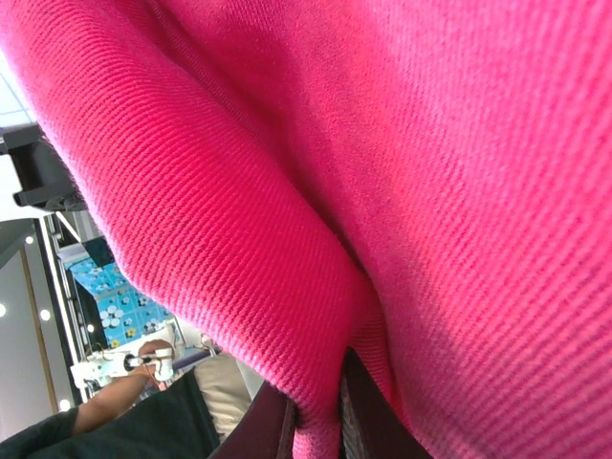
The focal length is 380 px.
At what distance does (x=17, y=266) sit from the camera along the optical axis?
3.553 m

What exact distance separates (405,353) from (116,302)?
4.108m

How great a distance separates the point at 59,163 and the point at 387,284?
1.326ft

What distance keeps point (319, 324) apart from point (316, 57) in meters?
0.073

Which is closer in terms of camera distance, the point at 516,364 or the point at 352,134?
the point at 516,364

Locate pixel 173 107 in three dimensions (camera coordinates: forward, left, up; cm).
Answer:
(9.0, 3.3, 3.0)

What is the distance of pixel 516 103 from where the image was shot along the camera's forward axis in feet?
0.215

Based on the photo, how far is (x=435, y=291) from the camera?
0.086m

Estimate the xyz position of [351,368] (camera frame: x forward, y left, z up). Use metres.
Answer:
(0.079, -0.009, -0.029)

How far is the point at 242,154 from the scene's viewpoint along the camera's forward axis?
0.310ft

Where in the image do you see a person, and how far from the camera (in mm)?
[125, 416], 843 mm

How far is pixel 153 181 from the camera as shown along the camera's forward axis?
0.082m

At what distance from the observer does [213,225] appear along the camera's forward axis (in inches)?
3.23

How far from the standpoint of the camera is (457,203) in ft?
0.259

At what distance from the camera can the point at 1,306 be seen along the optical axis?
3.407 m

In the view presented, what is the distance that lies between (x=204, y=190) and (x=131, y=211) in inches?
0.64

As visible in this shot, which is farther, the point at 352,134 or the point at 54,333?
the point at 54,333

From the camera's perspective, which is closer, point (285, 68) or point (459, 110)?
point (459, 110)
